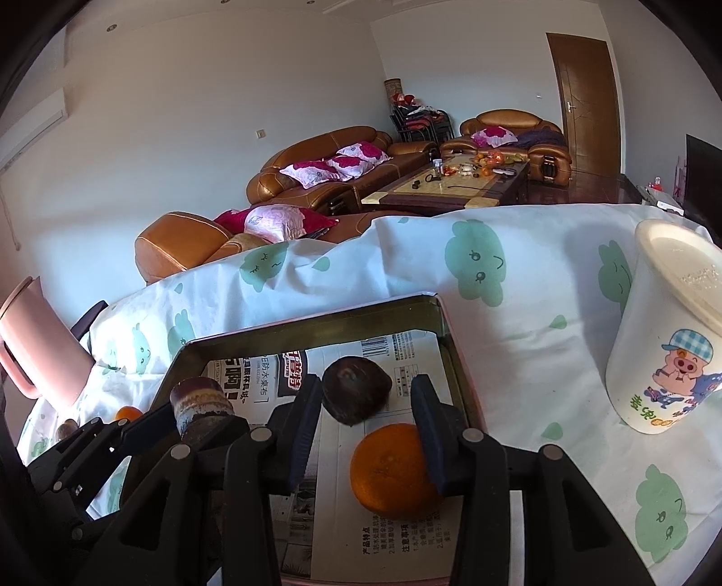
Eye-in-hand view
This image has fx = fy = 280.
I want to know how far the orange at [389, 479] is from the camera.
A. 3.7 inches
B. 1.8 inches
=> A. 3.7 inches
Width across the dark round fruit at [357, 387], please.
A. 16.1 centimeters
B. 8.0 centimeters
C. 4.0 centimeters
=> C. 4.0 centimeters
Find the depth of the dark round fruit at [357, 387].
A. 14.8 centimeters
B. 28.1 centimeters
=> A. 14.8 centimeters
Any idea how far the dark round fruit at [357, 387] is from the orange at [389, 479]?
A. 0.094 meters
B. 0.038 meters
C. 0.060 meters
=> C. 0.060 meters
